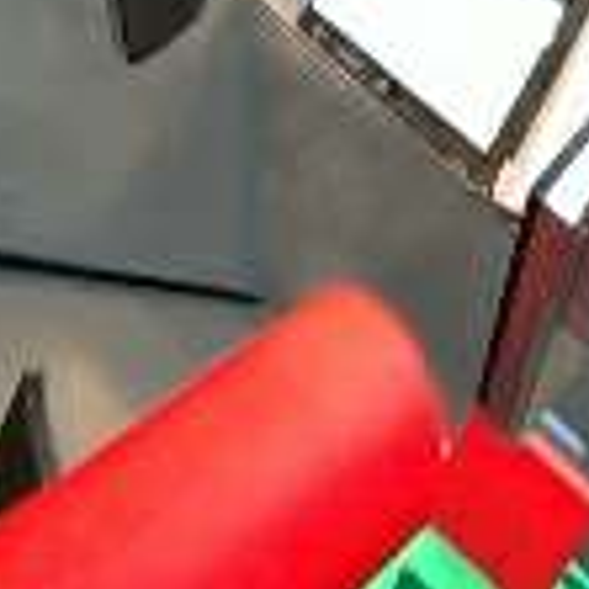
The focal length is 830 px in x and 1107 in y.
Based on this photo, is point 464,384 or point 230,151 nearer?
point 464,384

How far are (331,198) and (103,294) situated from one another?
0.23 meters

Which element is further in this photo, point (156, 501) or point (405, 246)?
point (405, 246)

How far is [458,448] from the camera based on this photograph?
1.240 ft

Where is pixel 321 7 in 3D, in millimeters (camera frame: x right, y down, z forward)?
(67, -545, 2130)

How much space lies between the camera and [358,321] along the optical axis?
0.18m

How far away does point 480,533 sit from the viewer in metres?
0.38

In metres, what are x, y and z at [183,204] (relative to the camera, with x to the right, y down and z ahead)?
(-0.077, -0.046, 0.572)

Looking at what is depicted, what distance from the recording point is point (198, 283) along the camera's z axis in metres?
0.57

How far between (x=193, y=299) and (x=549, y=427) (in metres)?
0.25

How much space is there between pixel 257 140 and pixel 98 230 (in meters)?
0.22

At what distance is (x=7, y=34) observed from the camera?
0.45 m

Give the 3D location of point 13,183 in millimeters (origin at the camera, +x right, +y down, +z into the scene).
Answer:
(-147, -44, 434)

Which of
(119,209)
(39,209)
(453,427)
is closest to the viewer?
(39,209)

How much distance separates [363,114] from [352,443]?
0.51 metres

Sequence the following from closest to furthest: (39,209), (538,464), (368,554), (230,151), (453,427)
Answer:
(368,554), (538,464), (39,209), (453,427), (230,151)

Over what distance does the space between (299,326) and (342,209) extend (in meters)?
0.47

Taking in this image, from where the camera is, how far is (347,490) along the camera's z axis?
0.17 m

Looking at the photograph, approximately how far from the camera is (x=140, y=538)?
145 mm

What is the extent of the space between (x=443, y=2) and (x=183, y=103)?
1.53 metres

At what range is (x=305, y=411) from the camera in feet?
0.55

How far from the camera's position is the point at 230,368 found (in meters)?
0.18
